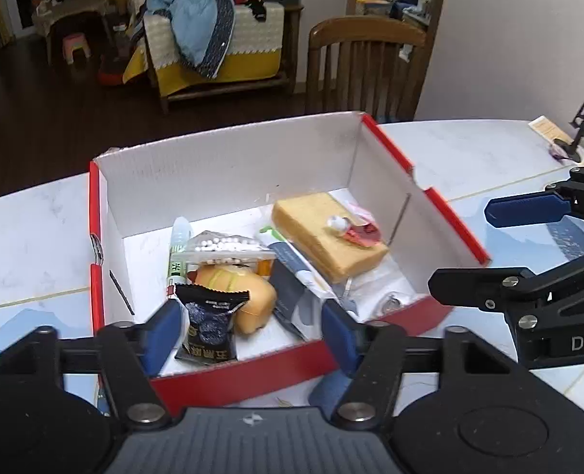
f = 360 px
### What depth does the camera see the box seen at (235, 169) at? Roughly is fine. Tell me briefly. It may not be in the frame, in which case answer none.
It's 35 cm away.

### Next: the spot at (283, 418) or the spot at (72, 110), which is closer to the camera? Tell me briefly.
The spot at (283, 418), it seems.

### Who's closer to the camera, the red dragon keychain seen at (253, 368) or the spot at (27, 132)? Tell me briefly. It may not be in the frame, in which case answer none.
none

